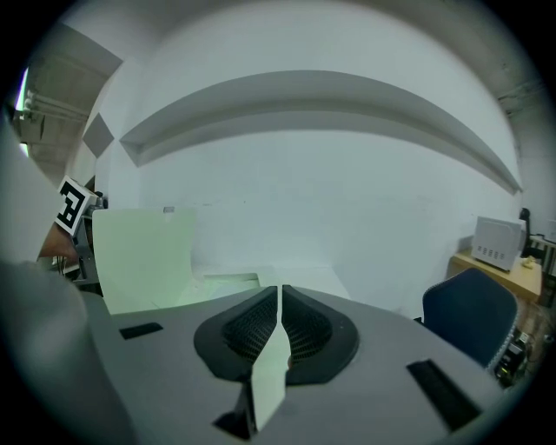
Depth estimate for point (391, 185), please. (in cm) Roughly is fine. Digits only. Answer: 44
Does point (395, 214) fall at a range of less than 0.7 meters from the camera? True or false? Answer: true
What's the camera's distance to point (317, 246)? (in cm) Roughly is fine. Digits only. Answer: 50
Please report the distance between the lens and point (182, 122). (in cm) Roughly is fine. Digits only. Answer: 47
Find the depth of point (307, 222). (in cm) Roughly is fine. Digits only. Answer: 49
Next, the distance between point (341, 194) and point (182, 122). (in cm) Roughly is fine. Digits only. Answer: 82
